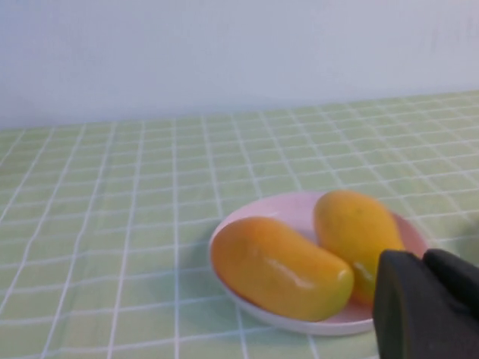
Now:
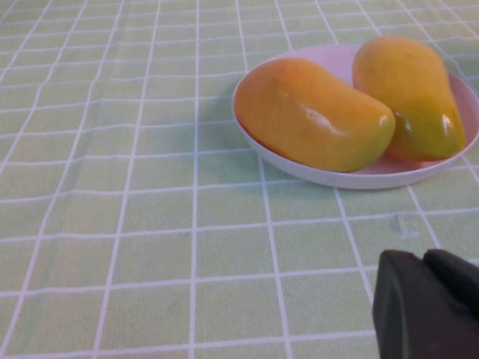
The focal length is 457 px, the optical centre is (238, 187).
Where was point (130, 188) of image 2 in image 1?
[115, 344]
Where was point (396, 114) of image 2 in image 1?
[354, 265]
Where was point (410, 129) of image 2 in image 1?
[368, 277]
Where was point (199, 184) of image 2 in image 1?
[180, 335]
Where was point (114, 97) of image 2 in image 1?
[99, 249]
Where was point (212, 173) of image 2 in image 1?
[193, 323]
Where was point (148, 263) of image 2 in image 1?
out of view
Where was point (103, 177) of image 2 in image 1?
[89, 334]
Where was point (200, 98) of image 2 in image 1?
[179, 245]
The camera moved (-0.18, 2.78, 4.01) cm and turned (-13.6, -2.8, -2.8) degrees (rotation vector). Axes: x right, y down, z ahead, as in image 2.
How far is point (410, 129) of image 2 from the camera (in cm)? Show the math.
In image 1: (368, 277)
Lens distortion: small
With the camera's turn undone = (368, 277) rotated by (13.6, 2.8, 2.8) degrees = (388, 175)
Disparity in y = 175 − 129 = 46 px
Pixels from centre = 175 − 187 = -12 px
Depth = (focal length × move down − pixels from centre × move ahead) ÷ disparity = (457 × 2.78 − (-12) × 4.01) ÷ 46 = (1270.46 − (-48.12)) ÷ 46 = 1318.58 ÷ 46 = 28.7 cm
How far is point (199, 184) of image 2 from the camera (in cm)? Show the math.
In image 1: (180, 335)
Lens distortion: small
With the camera's turn undone = (180, 335) rotated by (13.6, 2.8, 2.8) degrees = (201, 219)
Disparity in y = 219 − 184 = 35 px
Pixels from centre = 219 − 187 = 32 px
Depth = (focal length × move down − pixels from centre × move ahead) ÷ disparity = (457 × 2.78 − 32 × 4.01) ÷ 35 = (1270.46 − 128.32) ÷ 35 = 1142.14 ÷ 35 = 32.6 cm
